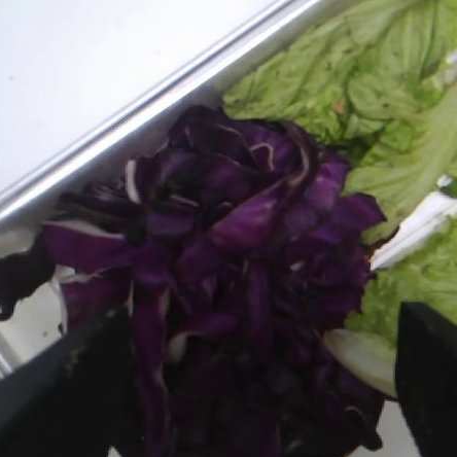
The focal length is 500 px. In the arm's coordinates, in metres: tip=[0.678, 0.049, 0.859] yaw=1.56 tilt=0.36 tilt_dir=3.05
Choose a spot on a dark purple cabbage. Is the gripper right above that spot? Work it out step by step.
Dark purple cabbage: at (249, 309)
Spot straight below the gripper: (258, 308)
Offset right in the image ≈ -0.003 m
Offset up in the image ≈ 0.000 m
Image right, in the arm's axes = (cos(yaw), sin(yaw)) = (cos(1.56), sin(1.56)) = (0.011, 1.000)
Image up, in the arm's axes = (-sin(yaw), cos(yaw)) = (-1.000, 0.011)
Move = offset right * image right + offset up * image up = -0.003 * (0.011, 1.000) + 0.000 * (-1.000, 0.011) = (0.000, -0.003) m
New position = tip + move = (0.678, 0.049) + (0.000, -0.003) = (0.678, 0.046) m
Length of the move = sqrt(0.000^2 + (-0.003)^2) = 0.003 m
Lined up (within 0.02 m)? 0.003 < 0.02, so yes
